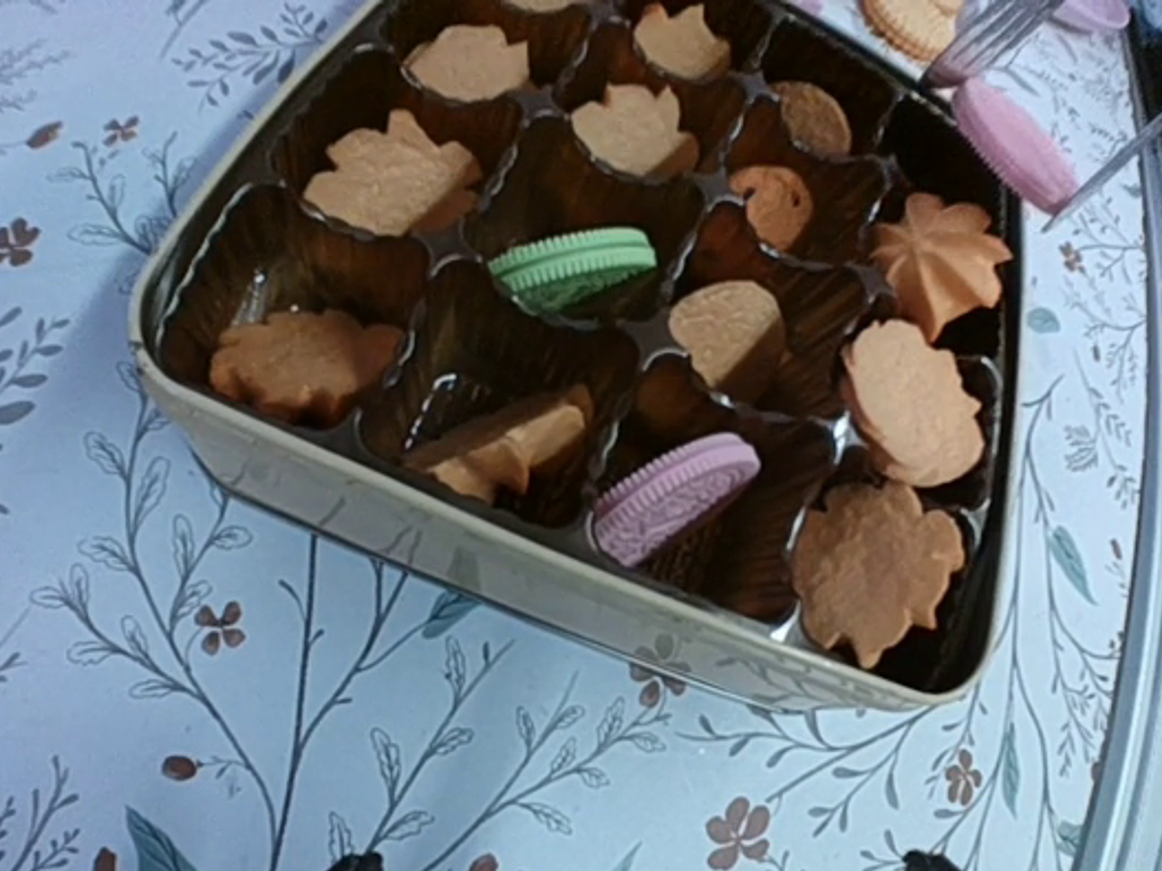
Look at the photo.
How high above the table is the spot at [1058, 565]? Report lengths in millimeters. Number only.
0
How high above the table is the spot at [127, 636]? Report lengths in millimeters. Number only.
0
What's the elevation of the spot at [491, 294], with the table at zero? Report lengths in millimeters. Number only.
47
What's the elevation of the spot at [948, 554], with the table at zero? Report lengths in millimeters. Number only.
61
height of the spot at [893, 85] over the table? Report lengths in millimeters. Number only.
53
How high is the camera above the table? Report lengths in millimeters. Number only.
171
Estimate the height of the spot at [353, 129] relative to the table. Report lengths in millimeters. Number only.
40
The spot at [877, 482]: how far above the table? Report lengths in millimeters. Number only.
45
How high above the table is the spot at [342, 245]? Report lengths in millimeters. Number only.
40
